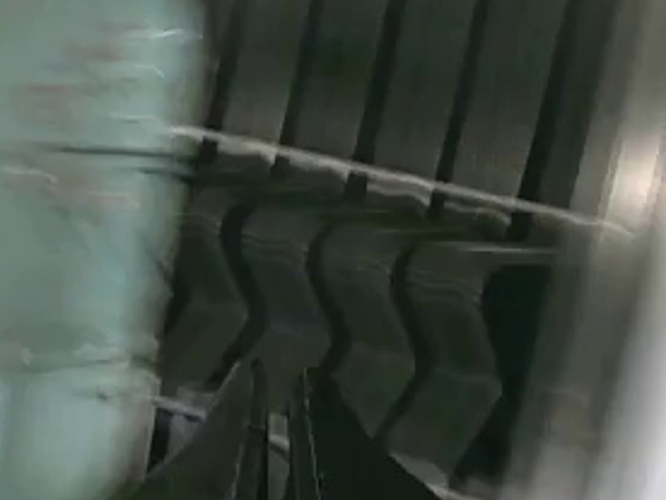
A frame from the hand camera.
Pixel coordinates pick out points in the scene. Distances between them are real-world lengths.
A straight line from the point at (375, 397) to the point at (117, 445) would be 3.7 inches long.
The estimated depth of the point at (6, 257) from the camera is 11.3 inches.
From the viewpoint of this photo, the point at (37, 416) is 12.0 inches away.
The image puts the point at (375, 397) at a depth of 13.8 inches.
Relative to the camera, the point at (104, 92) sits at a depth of 11.6 inches.
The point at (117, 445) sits 12.9 inches from the camera.
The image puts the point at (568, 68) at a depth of 12.6 inches.
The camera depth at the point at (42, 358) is 11.9 inches.
